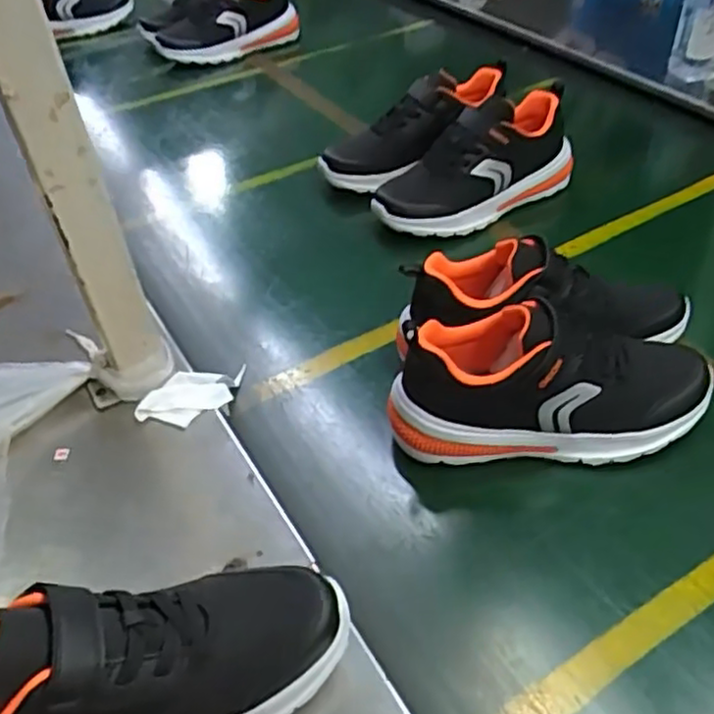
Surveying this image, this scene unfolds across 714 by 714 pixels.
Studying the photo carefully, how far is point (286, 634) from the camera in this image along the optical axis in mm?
391

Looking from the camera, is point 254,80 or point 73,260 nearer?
point 73,260

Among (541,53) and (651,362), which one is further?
(541,53)

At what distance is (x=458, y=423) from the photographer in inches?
21.42

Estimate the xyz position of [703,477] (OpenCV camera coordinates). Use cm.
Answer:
(26.5, 9.2, 53.2)

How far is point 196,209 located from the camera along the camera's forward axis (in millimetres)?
944

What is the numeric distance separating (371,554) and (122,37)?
1.306m

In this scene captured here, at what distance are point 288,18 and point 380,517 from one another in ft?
3.502

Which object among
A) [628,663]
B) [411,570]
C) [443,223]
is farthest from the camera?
[443,223]

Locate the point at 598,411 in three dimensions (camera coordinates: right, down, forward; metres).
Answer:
(0.184, 0.041, 0.533)

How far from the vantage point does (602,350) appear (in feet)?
1.830

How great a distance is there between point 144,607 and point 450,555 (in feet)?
0.754

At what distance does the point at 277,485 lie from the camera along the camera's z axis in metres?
0.582

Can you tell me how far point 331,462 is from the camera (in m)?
0.595

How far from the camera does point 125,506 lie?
1.839 feet

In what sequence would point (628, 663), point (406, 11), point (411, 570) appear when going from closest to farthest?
point (628, 663) → point (411, 570) → point (406, 11)

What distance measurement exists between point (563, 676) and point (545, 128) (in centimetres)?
63.4

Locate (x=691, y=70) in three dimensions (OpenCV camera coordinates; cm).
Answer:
(49.9, -42.7, 104.7)

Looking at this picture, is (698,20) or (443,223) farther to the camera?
(698,20)

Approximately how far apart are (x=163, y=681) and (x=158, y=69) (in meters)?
1.236

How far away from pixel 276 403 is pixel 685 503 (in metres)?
0.352

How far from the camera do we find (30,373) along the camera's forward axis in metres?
0.632

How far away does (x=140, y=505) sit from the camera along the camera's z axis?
1.831ft
